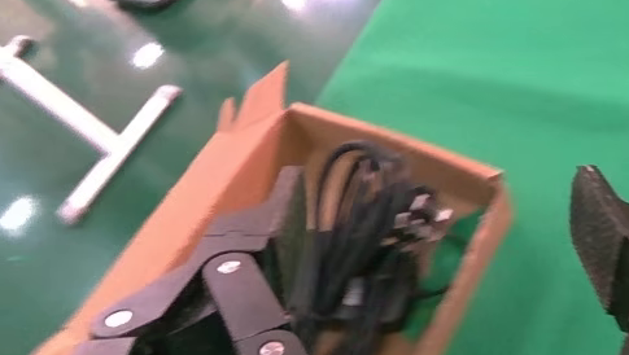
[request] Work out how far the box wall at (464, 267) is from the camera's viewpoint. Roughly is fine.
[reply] Somewhere near 33 centimetres.
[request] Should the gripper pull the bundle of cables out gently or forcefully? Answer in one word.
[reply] Gently
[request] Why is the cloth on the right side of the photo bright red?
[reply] It isn't red; the cloth on the right is green.
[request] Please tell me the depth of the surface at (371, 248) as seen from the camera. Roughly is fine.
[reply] 33 centimetres.
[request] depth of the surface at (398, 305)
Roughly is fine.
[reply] Roughly 34 centimetres from the viewpoint.
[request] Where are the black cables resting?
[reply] Inside the cardboard box
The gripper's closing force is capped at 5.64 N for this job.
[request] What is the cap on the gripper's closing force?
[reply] 5.64 N
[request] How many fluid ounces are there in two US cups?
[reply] Two US cups hold 16 US fluid ounces.
